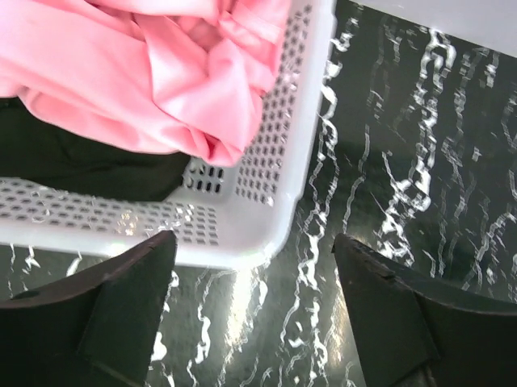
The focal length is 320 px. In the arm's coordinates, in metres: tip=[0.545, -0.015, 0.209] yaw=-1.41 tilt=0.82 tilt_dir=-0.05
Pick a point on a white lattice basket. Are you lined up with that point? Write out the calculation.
White lattice basket: at (229, 217)
Where the gripper would land, going straight down: (217, 203)
Gap right in the image ≈ 0.009 m
Gap up in the image ≈ -0.011 m
Image right, in the arm's axes = (cos(yaw), sin(yaw)) = (cos(-1.41), sin(-1.41)) = (0.160, -0.987)
Image up, in the arm's axes = (-sin(yaw), cos(yaw)) = (0.987, 0.160)
Move = gap right × image right + gap up × image up = 0.009 × (0.160, -0.987) + (-0.011) × (0.987, 0.160) = (-0.009, -0.011) m
Target = tip + move = (0.545, -0.015) + (-0.009, -0.011) = (0.536, -0.026) m
Length of the move = √((-0.009)² + (-0.011)²) = 0.014 m
Lined up (within 0.02 m)? 0.014 < 0.02, so yes
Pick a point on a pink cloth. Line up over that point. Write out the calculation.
Pink cloth: at (137, 76)
Where the gripper would land, going straight down: (217, 203)
Gap right in the image ≈ -0.070 m
Gap up in the image ≈ 0.108 m
Image right, in the arm's axes = (cos(yaw), sin(yaw)) = (cos(-1.41), sin(-1.41)) = (0.160, -0.987)
Image up, in the arm's axes = (-sin(yaw), cos(yaw)) = (0.987, 0.160)
Move = gap right × image right + gap up × image up = -0.070 × (0.160, -0.987) + 0.108 × (0.987, 0.160) = (0.095, 0.086) m
Target = tip + move = (0.545, -0.015) + (0.095, 0.086) = (0.640, 0.071) m
Length of the move = √(0.095² + 0.086²) = 0.128 m
Lined up to begin with (within 0.02 m)? 0.128 ≥ 0.02, so no
